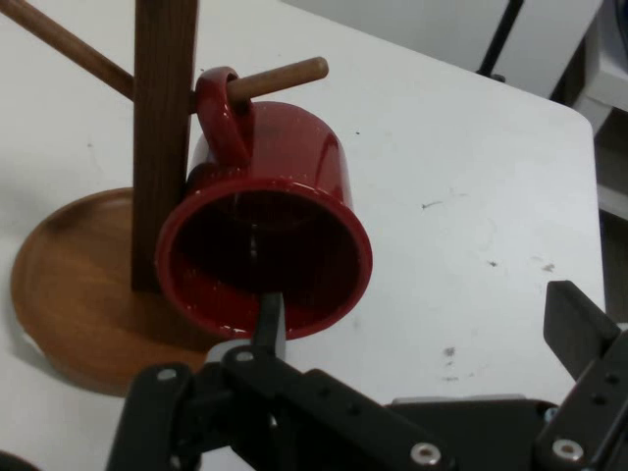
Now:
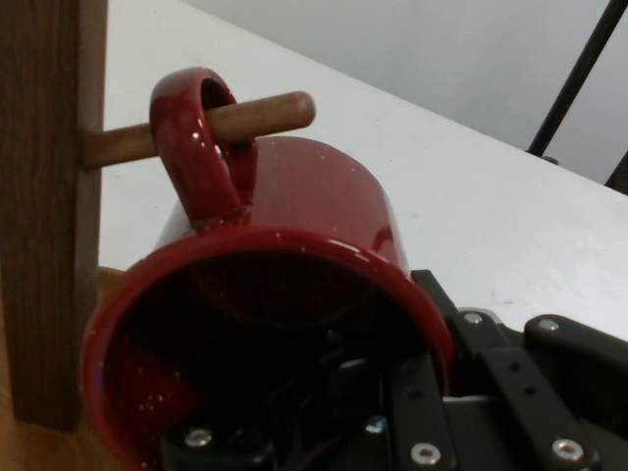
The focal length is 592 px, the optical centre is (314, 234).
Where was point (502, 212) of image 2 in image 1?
[456, 126]
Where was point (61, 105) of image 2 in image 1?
[182, 77]
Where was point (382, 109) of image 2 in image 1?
[352, 45]
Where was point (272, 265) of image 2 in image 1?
hidden
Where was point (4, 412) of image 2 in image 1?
[123, 283]
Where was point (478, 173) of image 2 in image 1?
[435, 95]
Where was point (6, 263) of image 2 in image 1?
[140, 177]
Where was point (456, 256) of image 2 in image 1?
[420, 163]
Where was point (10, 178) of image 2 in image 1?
[148, 122]
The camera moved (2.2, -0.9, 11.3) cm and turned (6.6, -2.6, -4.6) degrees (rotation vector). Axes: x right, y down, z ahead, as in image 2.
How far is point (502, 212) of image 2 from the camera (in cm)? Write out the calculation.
In image 1: (456, 126)
Lens distortion: small
Corrected for the turn = (456, 126) rotated by (-6.6, 2.6, 4.6) degrees = (488, 207)
Shift in x = 488 - 502 = -14 px
Pixels from centre = 488 - 314 = 174 px
Depth = (focal length · move right - pixels from centre · move ahead) / shift = (592 · 2.2 - 174 · 11.3) / (-14) = (1302.4 - 1966.2) / (-14) = -663.8 / (-14) = 47.4 cm
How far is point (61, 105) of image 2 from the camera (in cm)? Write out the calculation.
In image 1: (182, 77)
Lens distortion: small
Corrected for the turn = (182, 77) rotated by (-6.6, 2.6, 4.6) degrees = (223, 140)
Shift in x = 223 - 61 = 162 px
Pixels from centre = 223 - 314 = -91 px
Depth = (focal length · move right - pixels from centre · move ahead) / shift = (592 · 2.2 - (-91) · 11.3) / 162 = (1302.4 - (-1028.3)) / 162 = 2330.7 / 162 = 14.4 cm
